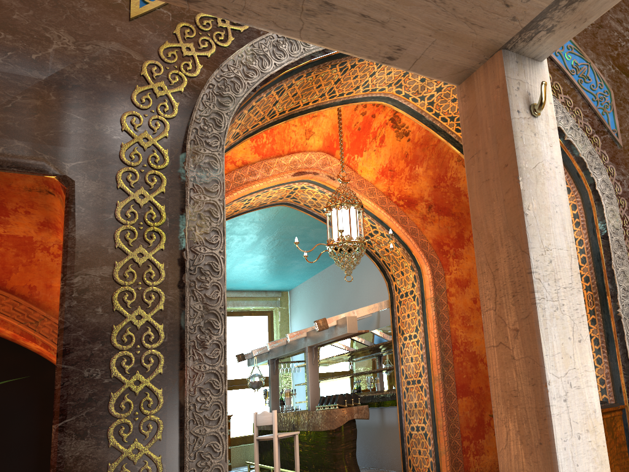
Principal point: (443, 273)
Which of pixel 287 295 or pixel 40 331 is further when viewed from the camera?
pixel 287 295

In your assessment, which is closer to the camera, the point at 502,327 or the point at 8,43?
the point at 502,327

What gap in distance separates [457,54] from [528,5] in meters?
0.28

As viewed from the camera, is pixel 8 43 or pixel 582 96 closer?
pixel 8 43

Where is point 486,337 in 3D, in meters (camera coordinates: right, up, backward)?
(0.15, -0.21, -1.70)

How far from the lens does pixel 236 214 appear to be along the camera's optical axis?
7.50m

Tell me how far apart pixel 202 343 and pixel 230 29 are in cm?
210

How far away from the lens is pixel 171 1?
4.42 feet

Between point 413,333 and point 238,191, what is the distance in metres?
3.29

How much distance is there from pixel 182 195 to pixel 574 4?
2.48m

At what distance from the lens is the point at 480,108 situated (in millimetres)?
1775

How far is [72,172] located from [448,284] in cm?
573

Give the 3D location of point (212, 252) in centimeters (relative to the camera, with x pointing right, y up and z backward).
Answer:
(-131, 12, -301)

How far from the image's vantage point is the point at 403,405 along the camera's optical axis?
8.23 meters

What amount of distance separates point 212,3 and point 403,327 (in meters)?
7.12

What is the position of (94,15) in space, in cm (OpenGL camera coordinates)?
(-203, 149, -303)

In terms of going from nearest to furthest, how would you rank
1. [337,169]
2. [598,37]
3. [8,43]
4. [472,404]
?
[8,43], [598,37], [337,169], [472,404]

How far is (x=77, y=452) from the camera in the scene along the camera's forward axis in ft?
8.33

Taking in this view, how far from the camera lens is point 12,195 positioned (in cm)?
291

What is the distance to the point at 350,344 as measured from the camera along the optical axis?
11131mm

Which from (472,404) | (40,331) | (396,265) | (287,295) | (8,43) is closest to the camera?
(8,43)

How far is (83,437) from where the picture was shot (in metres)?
2.57

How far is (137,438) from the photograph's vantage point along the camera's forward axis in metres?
2.69
